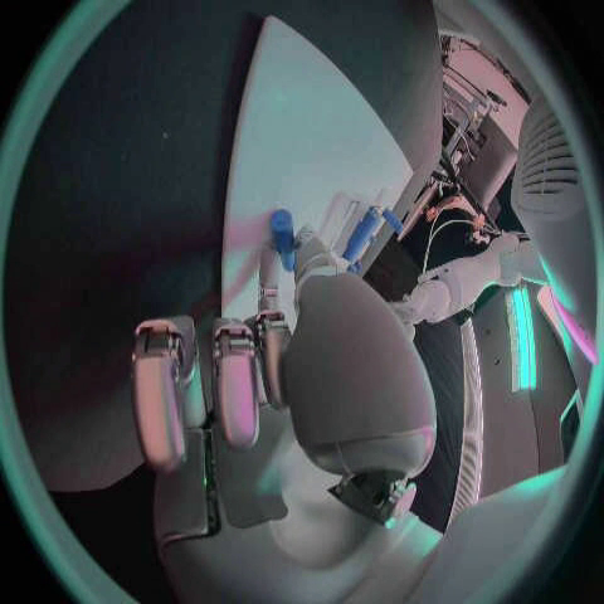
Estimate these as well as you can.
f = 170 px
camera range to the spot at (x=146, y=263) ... 6.2 centimeters.
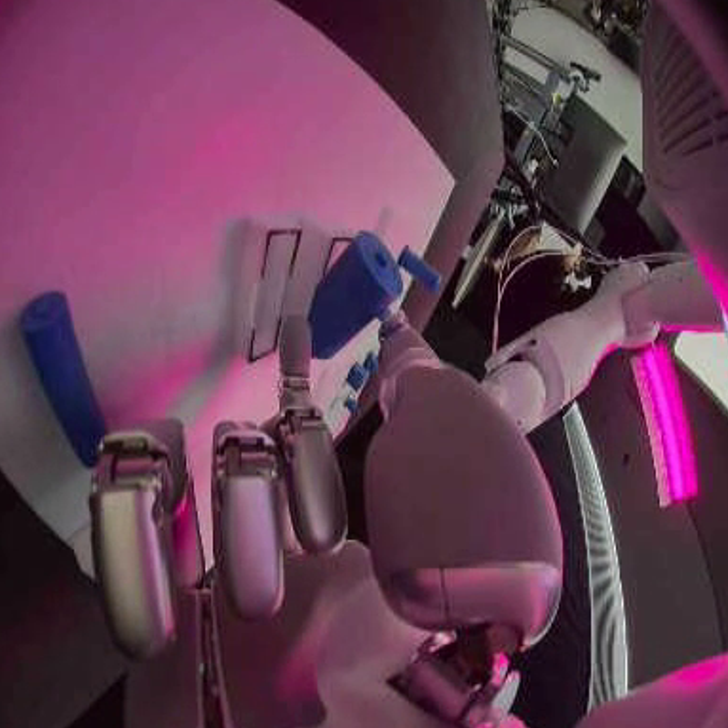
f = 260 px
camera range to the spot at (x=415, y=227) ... 23.9 centimeters.
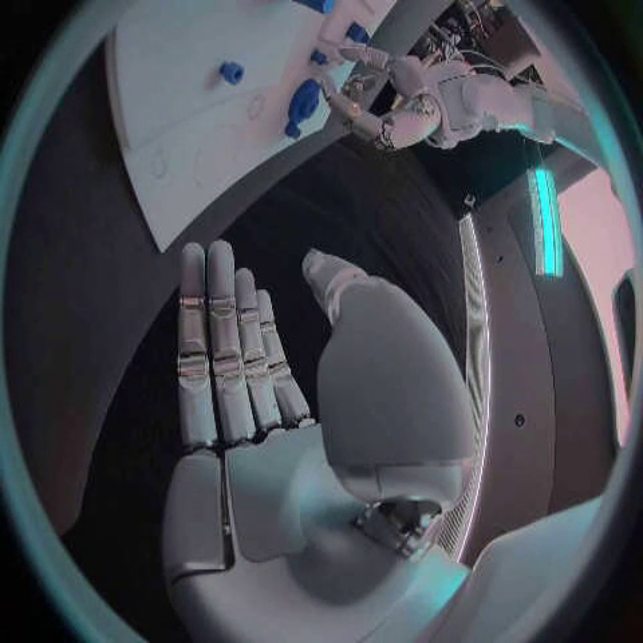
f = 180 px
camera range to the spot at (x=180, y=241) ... 18.4 centimeters.
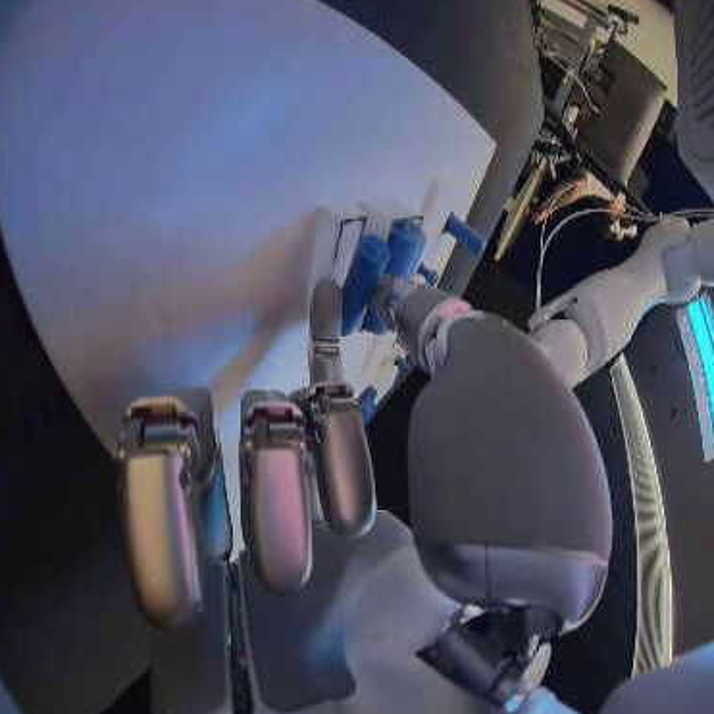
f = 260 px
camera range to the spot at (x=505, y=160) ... 32.2 centimeters.
